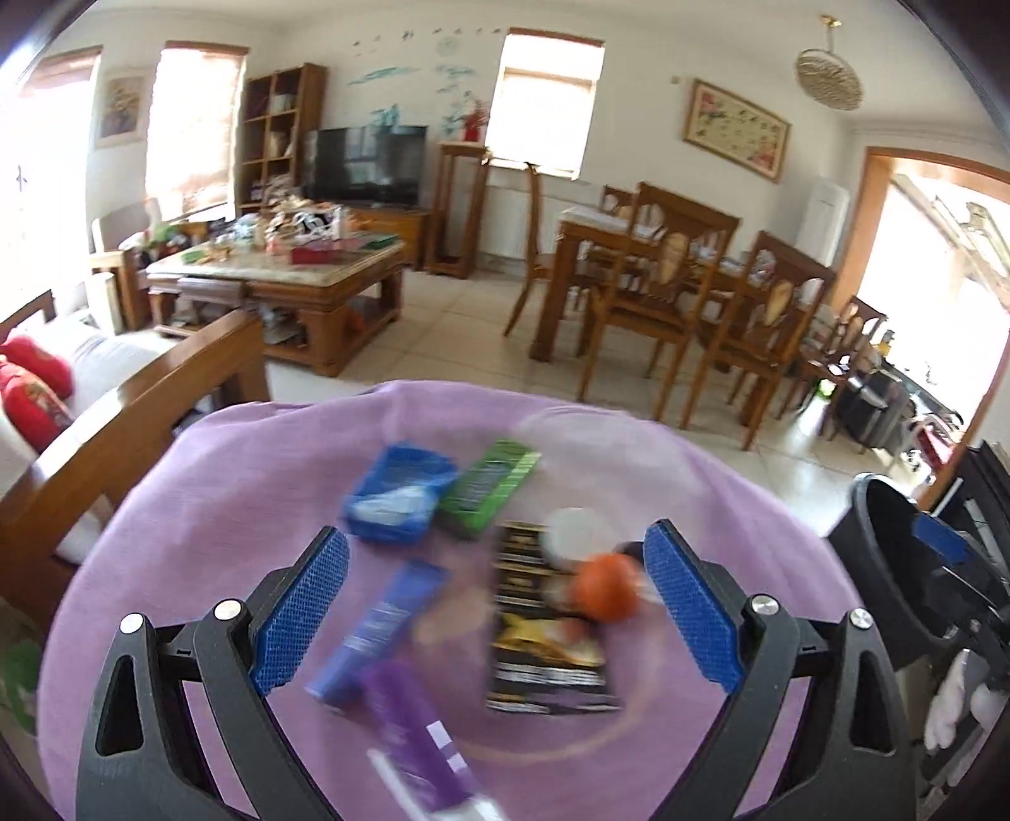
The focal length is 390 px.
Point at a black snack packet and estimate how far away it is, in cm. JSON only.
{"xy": [546, 638], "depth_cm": 17.6}
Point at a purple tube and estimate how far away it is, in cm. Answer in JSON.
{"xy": [411, 714], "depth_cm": 12.9}
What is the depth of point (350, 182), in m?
2.84
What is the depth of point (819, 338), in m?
2.37
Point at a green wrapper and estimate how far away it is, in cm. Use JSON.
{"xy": [490, 487], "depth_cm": 24.2}
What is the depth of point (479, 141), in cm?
249.4
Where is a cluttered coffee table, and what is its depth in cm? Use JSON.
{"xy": [278, 278], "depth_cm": 134.8}
